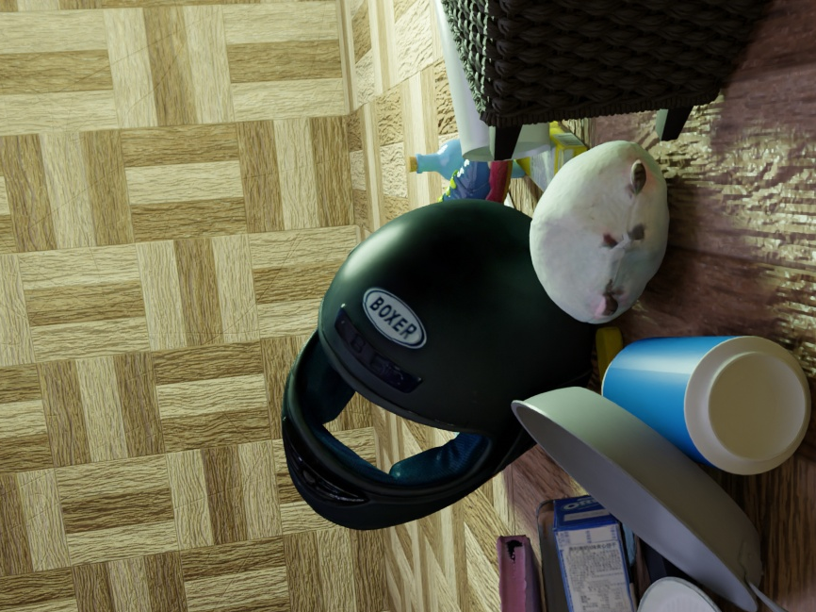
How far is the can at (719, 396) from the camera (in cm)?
55.1
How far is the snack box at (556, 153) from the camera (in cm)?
85.2
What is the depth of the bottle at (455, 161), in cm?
96.3
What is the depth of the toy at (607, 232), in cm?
67.6
